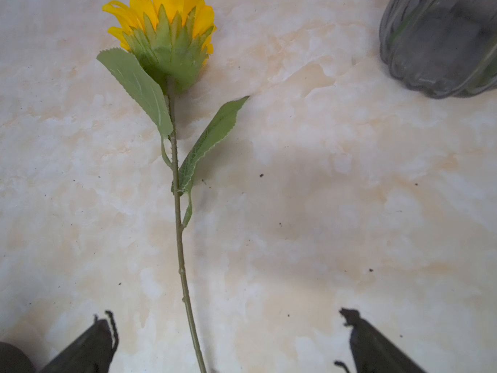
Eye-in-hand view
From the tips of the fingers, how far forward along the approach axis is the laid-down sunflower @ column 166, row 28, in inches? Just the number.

5.5

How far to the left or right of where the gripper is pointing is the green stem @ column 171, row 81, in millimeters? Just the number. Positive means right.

-50

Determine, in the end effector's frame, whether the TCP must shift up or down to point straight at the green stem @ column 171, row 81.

up

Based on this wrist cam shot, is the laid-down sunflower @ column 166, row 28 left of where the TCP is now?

Yes

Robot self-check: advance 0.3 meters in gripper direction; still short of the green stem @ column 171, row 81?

No

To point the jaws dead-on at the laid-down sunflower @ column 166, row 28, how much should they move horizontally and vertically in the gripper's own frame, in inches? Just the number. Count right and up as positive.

-1.8, 4.4

